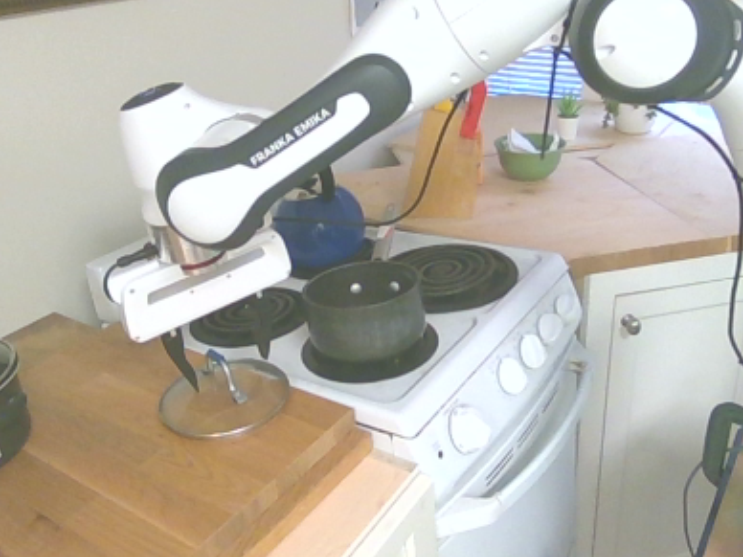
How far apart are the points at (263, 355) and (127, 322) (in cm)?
18.2
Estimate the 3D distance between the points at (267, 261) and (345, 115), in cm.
30.0
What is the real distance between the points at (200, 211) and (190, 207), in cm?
0.9
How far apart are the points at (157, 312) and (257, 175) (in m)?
0.258
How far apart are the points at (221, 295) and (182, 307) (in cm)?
4.5
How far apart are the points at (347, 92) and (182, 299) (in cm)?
34.3
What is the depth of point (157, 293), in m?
0.826
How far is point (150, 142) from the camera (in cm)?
74.7
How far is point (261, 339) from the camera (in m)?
0.924
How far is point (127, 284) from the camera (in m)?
0.801
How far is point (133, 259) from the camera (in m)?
0.809
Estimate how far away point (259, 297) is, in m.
0.903
